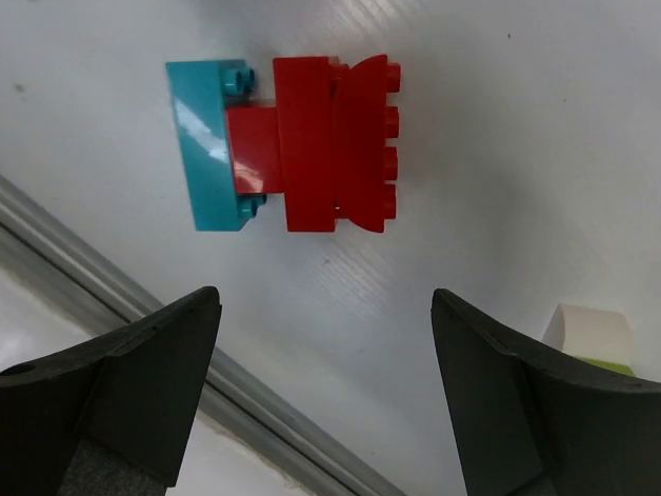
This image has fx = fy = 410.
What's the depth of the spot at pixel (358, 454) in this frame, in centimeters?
26.0 cm
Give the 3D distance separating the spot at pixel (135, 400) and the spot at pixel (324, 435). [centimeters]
18.8 cm
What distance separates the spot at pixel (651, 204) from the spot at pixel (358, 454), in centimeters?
21.0 cm
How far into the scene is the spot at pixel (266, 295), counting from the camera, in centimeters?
21.6 cm
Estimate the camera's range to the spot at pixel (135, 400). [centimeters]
9.2 cm
